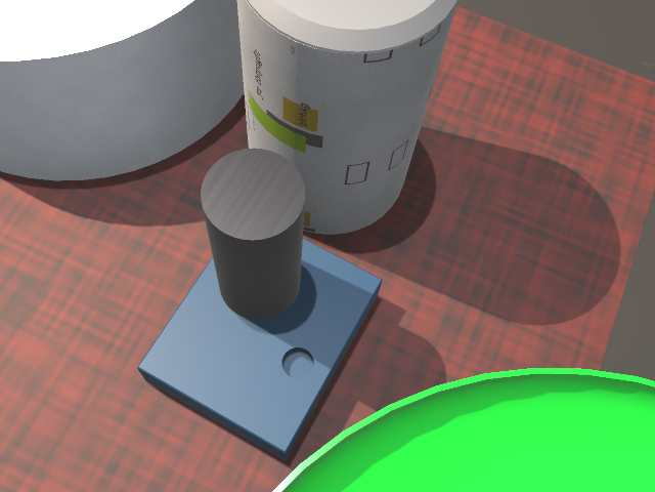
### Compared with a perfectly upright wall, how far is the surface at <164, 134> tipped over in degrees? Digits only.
1

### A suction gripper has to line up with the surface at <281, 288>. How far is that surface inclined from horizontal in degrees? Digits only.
90

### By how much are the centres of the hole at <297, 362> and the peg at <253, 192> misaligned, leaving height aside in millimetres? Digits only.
34

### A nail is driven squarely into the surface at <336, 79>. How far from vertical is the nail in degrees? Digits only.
90

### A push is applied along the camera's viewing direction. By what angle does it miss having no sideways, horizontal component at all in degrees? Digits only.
25

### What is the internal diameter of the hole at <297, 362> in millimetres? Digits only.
11

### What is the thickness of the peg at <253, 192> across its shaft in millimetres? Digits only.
30

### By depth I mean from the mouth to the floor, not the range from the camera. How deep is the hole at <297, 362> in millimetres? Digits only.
5

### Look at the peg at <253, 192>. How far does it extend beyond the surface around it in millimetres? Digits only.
69

